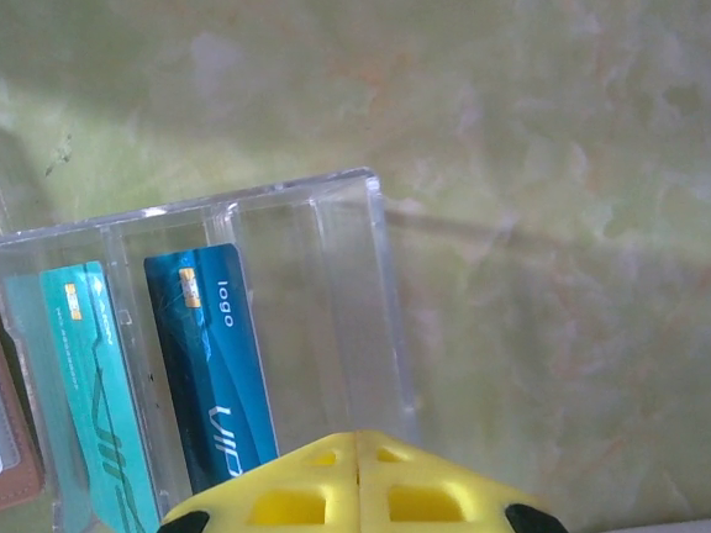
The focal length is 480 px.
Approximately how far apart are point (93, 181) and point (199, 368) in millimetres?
88

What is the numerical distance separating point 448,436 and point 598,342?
0.066 metres

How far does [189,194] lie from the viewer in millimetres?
166

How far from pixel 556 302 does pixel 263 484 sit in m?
0.140

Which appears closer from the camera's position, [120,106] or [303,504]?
[303,504]

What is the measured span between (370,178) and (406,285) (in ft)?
0.132

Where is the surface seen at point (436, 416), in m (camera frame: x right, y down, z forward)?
(0.030, 0.056, 0.179)

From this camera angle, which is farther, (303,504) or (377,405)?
(377,405)

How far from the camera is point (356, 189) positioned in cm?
17.0

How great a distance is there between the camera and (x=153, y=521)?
11.7 centimetres

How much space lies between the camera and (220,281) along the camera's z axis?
0.389 feet

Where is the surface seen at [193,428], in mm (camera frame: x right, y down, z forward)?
(-41, 41, 121)

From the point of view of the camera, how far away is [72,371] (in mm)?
130

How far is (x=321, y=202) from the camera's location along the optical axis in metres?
0.170

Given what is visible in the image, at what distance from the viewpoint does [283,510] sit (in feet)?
0.235

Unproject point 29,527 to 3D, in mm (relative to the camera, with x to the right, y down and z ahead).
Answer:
(-120, 96, 173)

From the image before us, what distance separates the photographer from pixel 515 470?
182mm

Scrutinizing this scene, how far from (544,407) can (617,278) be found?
5.5 cm

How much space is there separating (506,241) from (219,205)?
103 millimetres

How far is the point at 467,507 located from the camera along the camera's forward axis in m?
0.065
